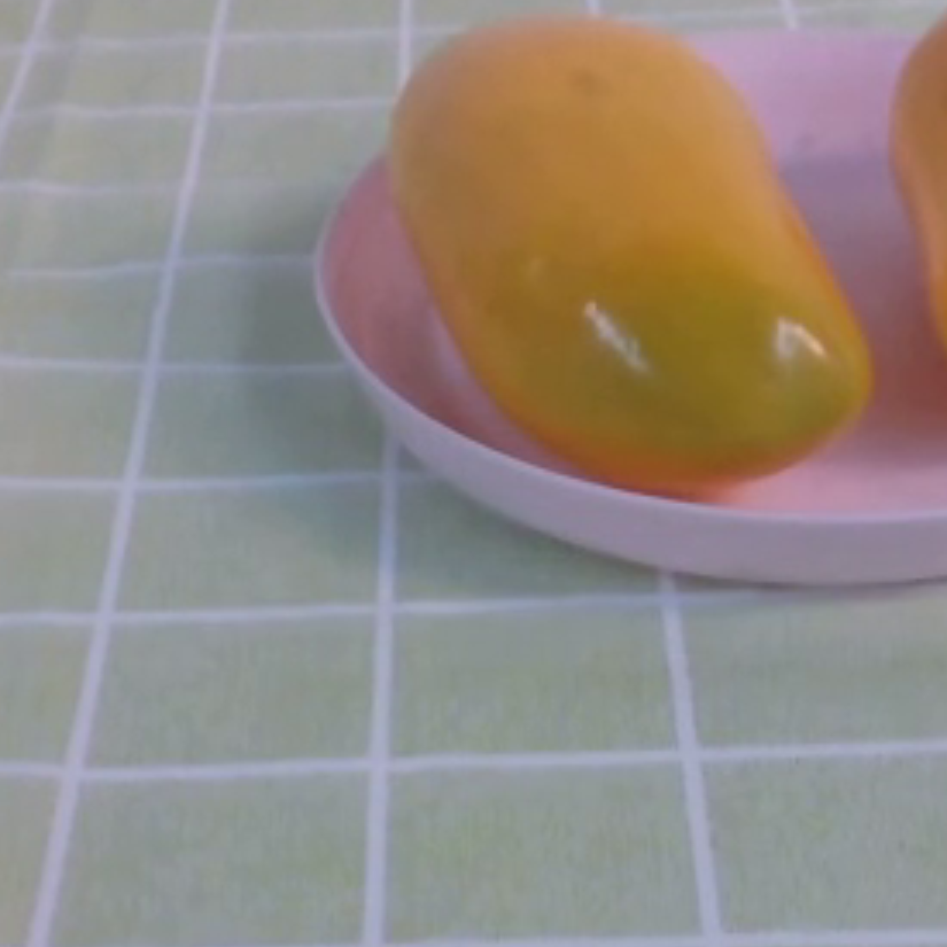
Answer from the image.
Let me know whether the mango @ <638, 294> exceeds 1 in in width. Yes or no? yes
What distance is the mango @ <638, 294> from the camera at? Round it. roughly 0.34 m
